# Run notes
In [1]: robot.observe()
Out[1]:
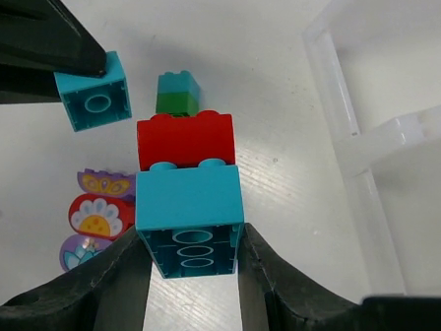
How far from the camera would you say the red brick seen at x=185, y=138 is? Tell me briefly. Roughly 12.8 cm.
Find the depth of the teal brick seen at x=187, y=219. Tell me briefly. 11.2 cm.
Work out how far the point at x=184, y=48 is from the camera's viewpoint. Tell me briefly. Maybe 40.4 cm.
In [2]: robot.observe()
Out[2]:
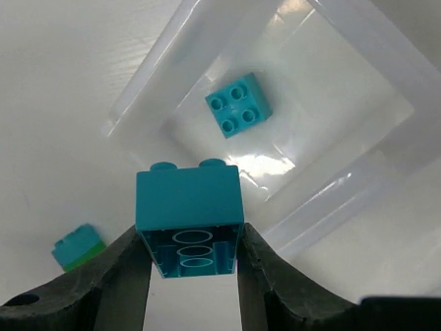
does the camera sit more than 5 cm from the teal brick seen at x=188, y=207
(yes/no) Yes
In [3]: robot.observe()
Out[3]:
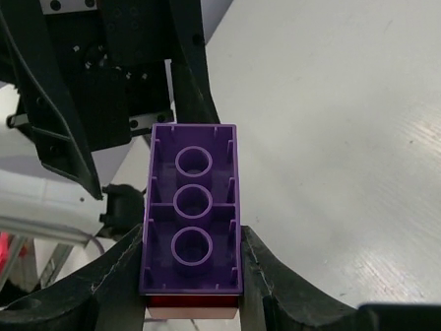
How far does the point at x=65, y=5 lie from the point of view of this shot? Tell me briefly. 22.8 cm, roughly.
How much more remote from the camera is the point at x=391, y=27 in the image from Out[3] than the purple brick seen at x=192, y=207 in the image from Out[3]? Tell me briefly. Just about 34.5 cm.
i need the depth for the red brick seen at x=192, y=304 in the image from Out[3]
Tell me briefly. Estimated at 12.6 cm.
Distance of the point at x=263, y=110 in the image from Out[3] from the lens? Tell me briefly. It's roughly 60.9 cm from the lens.
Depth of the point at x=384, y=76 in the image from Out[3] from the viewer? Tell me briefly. 46.6 cm or so.
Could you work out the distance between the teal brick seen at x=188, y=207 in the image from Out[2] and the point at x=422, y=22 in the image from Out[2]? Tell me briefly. Around 19.0 cm.
